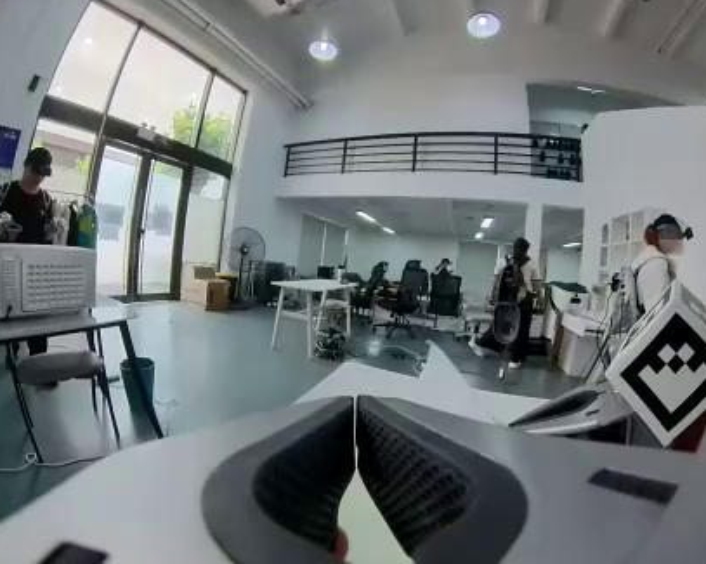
### Which is nearer in depth, the spot at pixel (x=366, y=233) or the spot at pixel (x=222, y=250)?
The spot at pixel (x=222, y=250)

### What's the depth of the spot at pixel (x=370, y=33) in this frame? In meters, please.
4.88 meters

### Can you tell how far the spot at pixel (x=302, y=155) is from the camera? In meters, please.
6.39 meters

